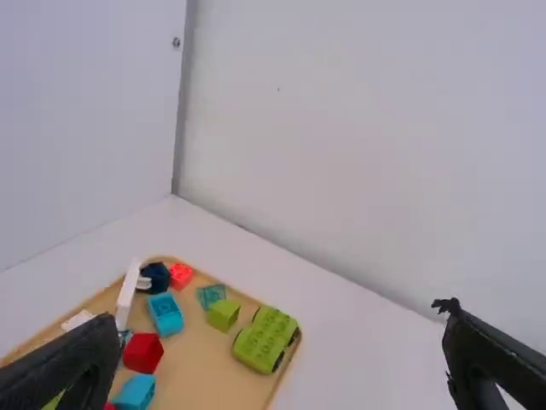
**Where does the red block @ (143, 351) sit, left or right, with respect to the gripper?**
left

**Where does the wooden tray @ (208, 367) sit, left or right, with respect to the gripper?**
left

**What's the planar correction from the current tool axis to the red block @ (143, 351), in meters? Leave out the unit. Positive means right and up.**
-0.151, -0.230

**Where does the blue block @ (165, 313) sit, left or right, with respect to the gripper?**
left

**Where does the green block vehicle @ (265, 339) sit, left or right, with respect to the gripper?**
left

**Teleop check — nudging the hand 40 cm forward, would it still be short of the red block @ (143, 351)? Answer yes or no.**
No

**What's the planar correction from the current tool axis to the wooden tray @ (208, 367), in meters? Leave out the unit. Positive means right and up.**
-0.087, -0.276

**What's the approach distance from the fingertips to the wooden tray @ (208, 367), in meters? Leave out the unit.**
0.204

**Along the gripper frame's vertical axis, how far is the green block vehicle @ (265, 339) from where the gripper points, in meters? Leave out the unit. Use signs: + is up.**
-0.265

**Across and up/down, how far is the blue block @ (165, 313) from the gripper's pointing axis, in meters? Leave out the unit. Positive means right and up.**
-0.149, -0.239

